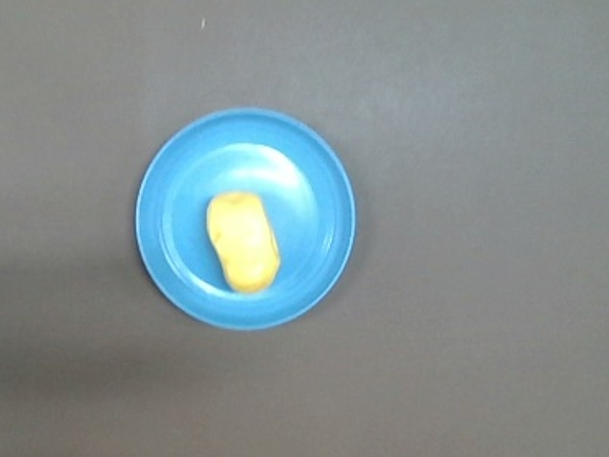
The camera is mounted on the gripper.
**At what distance from the camera does the surface at (x=343, y=306) appear?
A: 0.610 metres
B: 0.411 metres**
A

**At what distance from the camera does the plate at (x=314, y=214) appear?
A: 1.139 metres
B: 0.593 metres**
B

**In this picture, how far from the camera is the potato at (x=245, y=240)?
A: 0.886 metres
B: 0.546 metres**
B

**Estimate how far from the lens the surface at (x=347, y=51) is.
A: 0.941 metres
B: 0.590 metres**
B

**What is the distance between the camera and the surface at (x=348, y=280)?
A: 0.608 metres
B: 1.249 metres**
A

**what depth is the surface at (x=301, y=250) at
A: 0.595 metres
B: 0.274 metres
C: 0.058 metres
D: 0.126 metres**
A

**From where this photo was taken, how far away is the surface at (x=329, y=258)?
A: 0.591 metres
B: 0.240 metres
C: 0.377 metres
D: 0.153 metres**
A

**In this picture, how far from the camera is the surface at (x=537, y=283)?
A: 0.625 metres
B: 0.923 metres
C: 1.362 metres**
A

